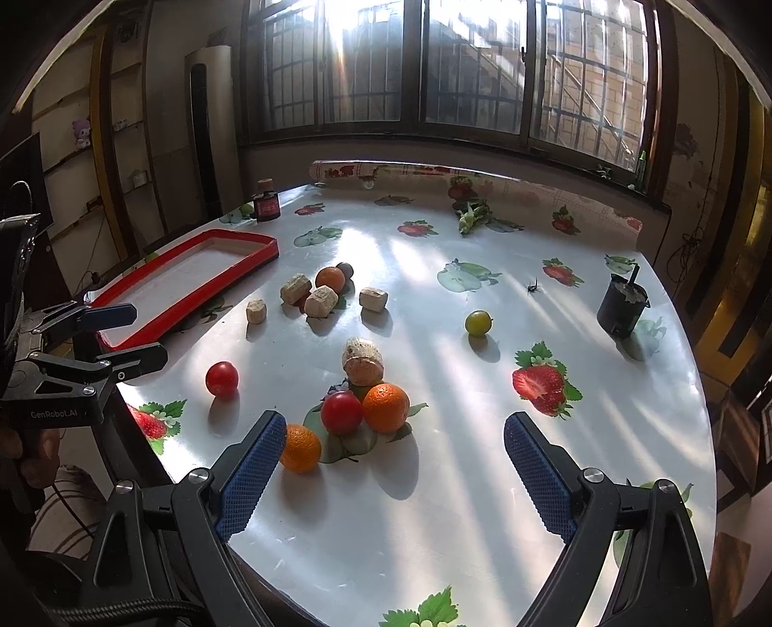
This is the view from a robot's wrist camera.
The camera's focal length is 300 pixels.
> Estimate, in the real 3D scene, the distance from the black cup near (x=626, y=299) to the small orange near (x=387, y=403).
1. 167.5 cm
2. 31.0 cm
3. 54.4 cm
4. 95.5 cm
2
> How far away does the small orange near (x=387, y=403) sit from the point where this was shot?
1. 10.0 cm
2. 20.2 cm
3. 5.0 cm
2
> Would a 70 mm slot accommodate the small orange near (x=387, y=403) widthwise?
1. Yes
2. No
1
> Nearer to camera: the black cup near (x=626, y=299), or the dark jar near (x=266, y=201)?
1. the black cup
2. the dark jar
1
